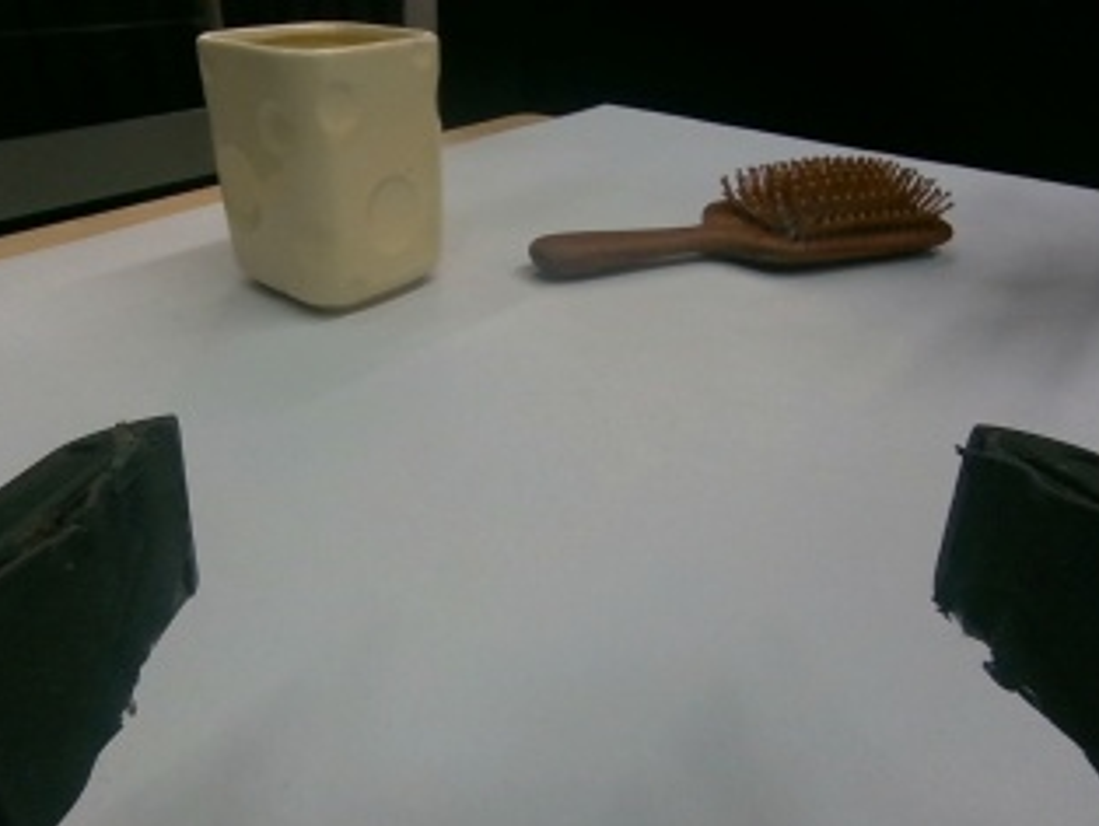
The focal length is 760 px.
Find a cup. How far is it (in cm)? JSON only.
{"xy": [320, 89], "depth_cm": 28.9}
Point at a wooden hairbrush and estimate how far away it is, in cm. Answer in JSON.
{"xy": [831, 208], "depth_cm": 40.0}
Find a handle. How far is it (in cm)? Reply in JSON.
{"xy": [582, 253], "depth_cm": 37.8}
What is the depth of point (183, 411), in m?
0.279
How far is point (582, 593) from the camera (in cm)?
20.7
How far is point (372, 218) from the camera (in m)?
0.331
